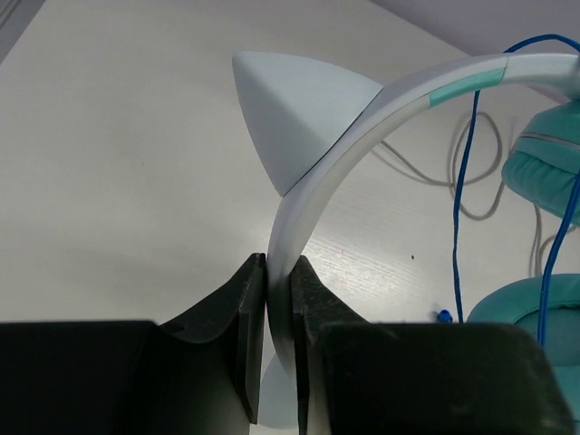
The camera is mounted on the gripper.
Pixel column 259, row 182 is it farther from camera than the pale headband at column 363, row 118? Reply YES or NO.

YES

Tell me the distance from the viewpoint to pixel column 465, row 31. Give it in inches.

Its depth is about 19.3 inches.

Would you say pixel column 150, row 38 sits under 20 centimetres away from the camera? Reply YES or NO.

NO

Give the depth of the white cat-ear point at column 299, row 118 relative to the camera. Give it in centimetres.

Somewhere near 10.8 centimetres.

